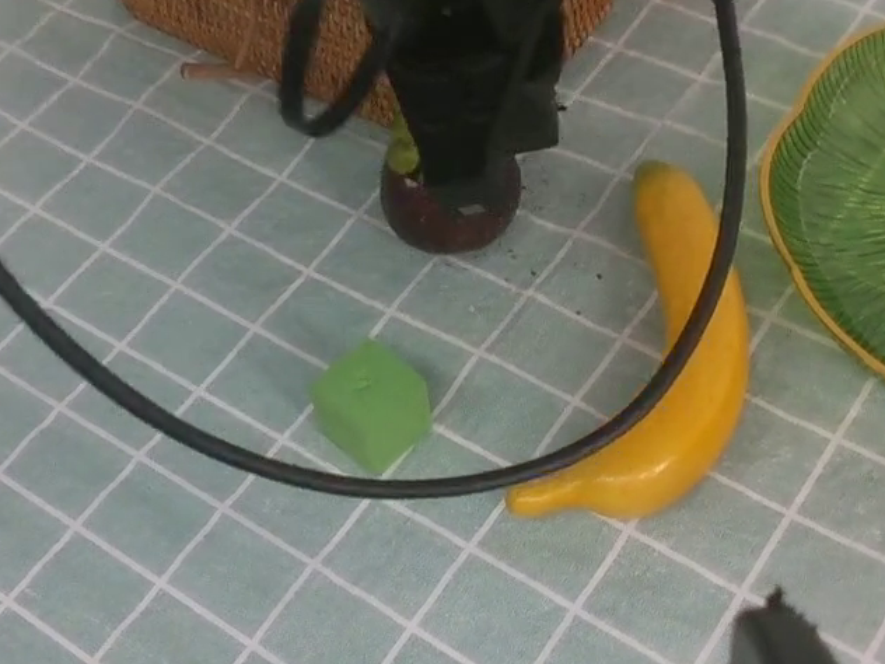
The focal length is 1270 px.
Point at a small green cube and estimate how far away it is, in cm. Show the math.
Location: (370, 406)
Edges: (333, 362), (416, 445)
Size in pixels = √((416 - 333)² + (445 - 362)²) = 117 px
True size ≈ 4.8 cm
Distance = focal length × true size / size in pixels = 1270 × 4.8 / 117 = 52.1 cm
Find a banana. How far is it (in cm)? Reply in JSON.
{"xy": [692, 371], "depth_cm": 49.8}
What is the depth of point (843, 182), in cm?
57.5
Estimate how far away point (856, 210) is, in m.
0.571
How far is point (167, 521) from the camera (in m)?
0.525
